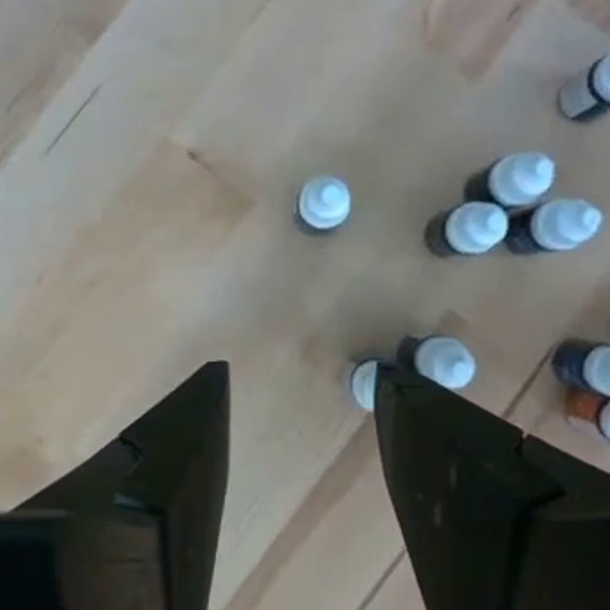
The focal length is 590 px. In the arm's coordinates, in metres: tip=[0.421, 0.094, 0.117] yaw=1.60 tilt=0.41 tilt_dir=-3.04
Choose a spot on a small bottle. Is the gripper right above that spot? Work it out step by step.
Small bottle: pixel (555, 225)
Spot straight below the gripper: (294, 358)
Error right in the picture ≈ 0.087 m
Error up in the picture ≈ 0.047 m
Picture right, in the arm's axes = (cos(yaw), sin(yaw)) = (cos(1.60), sin(1.60)) = (-0.029, 1.000)
Picture up, in the arm's axes = (-sin(yaw), cos(yaw)) = (-1.000, -0.029)
Move = error right * picture right + error up * picture up = 0.087 * (-0.029, 1.000) + 0.047 * (-1.000, -0.029) = (-0.050, 0.086) m
Target = tip + move = (0.421, 0.094) + (-0.050, 0.086) = (0.371, 0.180) m
Distance to move = sqrt((-0.050)^2 + 0.086^2) = 0.099 m
Lined up (within 0.02 m)? 0.099 >= 0.02, so no
